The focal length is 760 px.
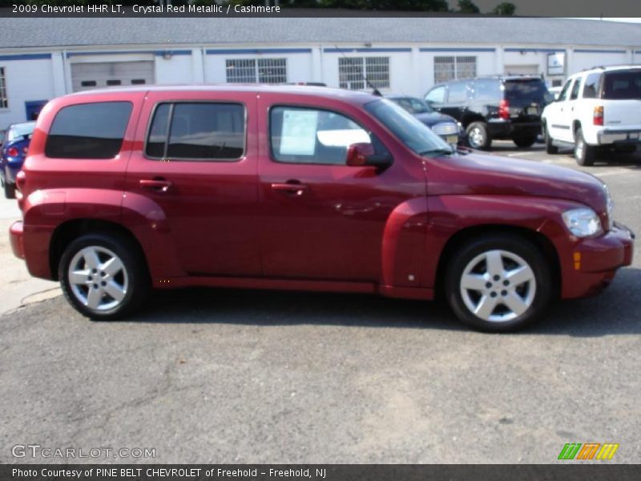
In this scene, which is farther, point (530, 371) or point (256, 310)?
point (256, 310)

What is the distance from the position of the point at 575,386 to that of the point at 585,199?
151 centimetres

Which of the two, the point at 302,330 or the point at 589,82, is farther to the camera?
the point at 589,82

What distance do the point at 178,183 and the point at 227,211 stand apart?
17.1 inches

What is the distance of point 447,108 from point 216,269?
15597 mm

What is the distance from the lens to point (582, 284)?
5.34 meters

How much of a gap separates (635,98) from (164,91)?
11096 millimetres

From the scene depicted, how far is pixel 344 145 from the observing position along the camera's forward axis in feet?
18.6

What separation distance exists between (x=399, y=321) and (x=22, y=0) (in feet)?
138

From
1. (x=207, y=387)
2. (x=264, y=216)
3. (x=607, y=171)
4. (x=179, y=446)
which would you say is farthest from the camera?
(x=607, y=171)

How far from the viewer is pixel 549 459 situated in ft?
12.1

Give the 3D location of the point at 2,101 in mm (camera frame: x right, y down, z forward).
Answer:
(-11833, -5178, 28281)

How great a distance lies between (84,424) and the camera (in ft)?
14.0

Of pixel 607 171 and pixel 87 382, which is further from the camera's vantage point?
pixel 607 171

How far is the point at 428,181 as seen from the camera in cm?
543

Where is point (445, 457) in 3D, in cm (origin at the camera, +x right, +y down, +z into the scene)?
(62, 107, 375)

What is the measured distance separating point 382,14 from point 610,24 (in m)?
14.2

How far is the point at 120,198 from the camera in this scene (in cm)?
587

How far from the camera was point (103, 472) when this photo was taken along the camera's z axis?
375cm

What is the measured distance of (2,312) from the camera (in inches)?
261

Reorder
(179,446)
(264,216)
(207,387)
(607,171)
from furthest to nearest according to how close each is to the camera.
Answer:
(607,171) → (264,216) → (207,387) → (179,446)

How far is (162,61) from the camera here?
98.4ft

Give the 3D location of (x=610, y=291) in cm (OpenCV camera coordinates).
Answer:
(243, 43, 636)
